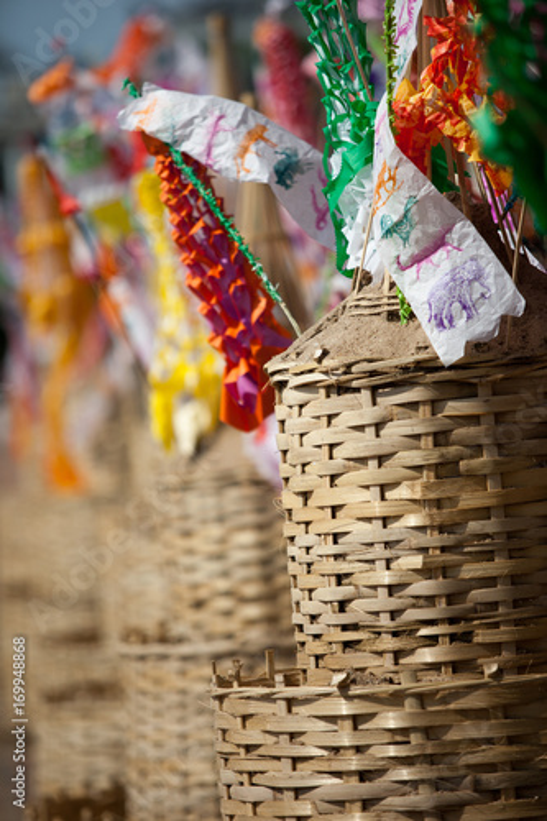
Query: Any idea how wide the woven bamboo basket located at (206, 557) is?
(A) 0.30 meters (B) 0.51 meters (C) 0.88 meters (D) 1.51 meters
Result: A
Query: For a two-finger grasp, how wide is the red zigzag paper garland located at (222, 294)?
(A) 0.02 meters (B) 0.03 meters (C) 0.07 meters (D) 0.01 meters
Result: C
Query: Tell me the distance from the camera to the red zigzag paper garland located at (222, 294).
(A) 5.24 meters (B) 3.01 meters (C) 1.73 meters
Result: C
